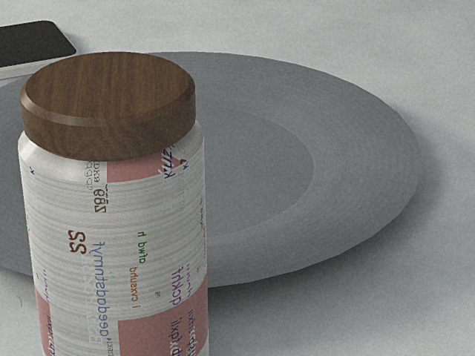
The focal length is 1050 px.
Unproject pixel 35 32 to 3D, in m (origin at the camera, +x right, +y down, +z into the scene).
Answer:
(-0.131, -0.095, 0.682)

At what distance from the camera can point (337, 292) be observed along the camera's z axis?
0.44 meters

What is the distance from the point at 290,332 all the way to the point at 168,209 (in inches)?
4.19

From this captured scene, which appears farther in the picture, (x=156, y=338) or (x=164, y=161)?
(x=156, y=338)

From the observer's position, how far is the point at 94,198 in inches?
12.77

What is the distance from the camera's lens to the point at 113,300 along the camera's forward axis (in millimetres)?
343

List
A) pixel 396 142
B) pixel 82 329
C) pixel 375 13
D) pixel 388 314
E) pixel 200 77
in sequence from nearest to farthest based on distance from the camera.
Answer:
pixel 82 329 → pixel 388 314 → pixel 396 142 → pixel 200 77 → pixel 375 13

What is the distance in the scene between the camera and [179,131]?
33.0cm

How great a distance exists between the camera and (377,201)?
481mm

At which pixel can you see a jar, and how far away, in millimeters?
(116, 206), 326 millimeters

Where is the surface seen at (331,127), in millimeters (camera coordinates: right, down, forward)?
(50, -27, 556)

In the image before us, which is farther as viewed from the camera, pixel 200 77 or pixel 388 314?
pixel 200 77

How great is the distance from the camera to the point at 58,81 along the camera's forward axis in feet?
1.11

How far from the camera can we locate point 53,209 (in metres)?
0.33

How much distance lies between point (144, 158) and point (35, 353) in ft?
0.39

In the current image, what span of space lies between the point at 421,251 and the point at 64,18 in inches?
14.15

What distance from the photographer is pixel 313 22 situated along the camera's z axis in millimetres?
718

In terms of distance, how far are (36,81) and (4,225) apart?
14.5 centimetres
